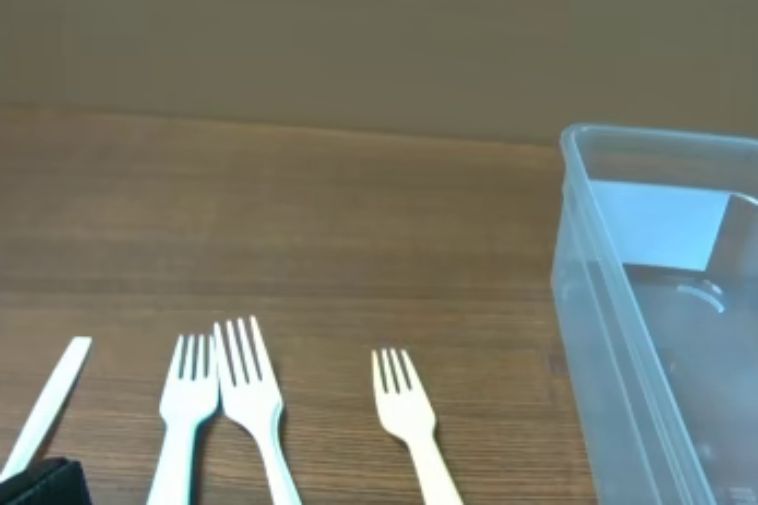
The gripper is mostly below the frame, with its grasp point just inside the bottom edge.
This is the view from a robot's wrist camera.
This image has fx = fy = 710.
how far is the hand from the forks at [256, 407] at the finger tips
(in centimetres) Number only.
25.6
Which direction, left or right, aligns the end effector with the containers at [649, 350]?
right
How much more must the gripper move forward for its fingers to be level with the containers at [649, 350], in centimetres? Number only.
12.5
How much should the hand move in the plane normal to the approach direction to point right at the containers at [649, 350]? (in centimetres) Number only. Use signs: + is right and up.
7.3, -6.4
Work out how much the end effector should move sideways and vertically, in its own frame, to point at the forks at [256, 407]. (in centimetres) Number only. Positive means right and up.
-8.2, -14.5
